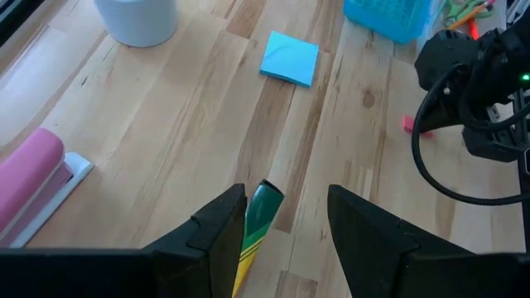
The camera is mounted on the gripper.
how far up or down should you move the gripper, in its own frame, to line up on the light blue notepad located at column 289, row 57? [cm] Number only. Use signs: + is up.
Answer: 5.1
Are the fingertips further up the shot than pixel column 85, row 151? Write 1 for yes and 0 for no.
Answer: 0
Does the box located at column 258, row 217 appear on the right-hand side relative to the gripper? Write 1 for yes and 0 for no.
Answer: 0
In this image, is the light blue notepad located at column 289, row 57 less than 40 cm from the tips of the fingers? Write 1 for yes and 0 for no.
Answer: 1
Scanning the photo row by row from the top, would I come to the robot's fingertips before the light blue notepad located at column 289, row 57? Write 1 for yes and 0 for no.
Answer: 0
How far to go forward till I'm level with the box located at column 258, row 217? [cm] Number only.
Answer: 11.1
